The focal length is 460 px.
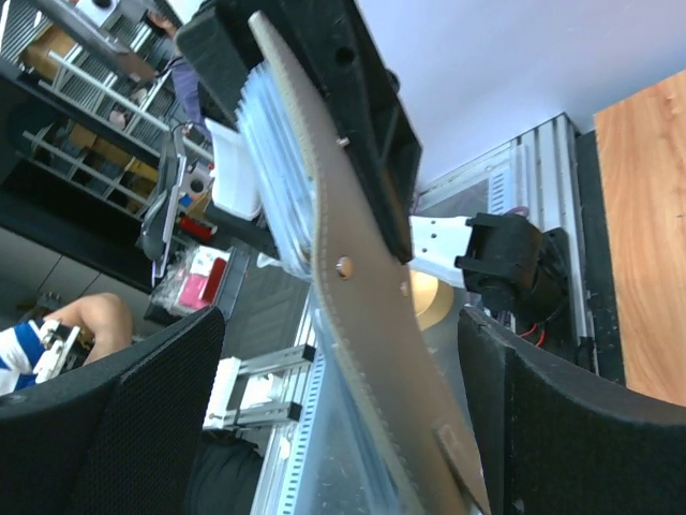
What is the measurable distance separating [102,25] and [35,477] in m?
0.71

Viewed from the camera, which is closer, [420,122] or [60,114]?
[420,122]

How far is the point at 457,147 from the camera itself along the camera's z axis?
767 millimetres

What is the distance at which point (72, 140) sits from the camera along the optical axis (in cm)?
414.6

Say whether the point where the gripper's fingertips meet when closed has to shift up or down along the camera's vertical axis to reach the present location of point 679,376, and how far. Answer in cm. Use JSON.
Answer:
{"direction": "down", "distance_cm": 8.7}

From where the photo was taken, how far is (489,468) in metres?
0.11

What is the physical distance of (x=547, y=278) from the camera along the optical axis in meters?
0.49

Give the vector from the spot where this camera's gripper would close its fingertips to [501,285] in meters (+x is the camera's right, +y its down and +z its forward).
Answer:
(0.155, 0.009, 0.294)

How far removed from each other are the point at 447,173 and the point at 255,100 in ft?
2.37

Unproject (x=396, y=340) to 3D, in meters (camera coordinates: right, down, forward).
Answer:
(0.016, 0.024, 0.135)

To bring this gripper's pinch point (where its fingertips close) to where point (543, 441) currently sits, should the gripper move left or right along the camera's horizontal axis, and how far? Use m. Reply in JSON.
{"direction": "right", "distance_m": 0.035}

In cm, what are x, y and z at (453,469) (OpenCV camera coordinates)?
(3.1, 5.9, 12.7)

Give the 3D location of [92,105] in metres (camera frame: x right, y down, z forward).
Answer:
(-2.141, -1.300, 3.993)

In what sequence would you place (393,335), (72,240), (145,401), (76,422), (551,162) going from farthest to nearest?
(72,240) → (551,162) → (393,335) → (145,401) → (76,422)

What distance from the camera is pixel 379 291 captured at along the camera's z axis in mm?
140

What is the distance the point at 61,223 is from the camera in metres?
3.94

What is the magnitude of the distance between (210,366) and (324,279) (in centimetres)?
4.7

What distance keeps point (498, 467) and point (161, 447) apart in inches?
2.96

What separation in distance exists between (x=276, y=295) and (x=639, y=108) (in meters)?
2.72

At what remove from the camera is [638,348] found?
433 millimetres

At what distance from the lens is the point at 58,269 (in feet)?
12.68

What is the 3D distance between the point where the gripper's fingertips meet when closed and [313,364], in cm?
72.8

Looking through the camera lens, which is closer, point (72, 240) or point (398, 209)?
point (398, 209)

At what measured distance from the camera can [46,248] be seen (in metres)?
3.75

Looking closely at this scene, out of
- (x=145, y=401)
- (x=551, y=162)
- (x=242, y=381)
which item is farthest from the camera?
(x=242, y=381)

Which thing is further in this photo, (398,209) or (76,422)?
(398,209)

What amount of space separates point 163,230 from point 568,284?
519 millimetres
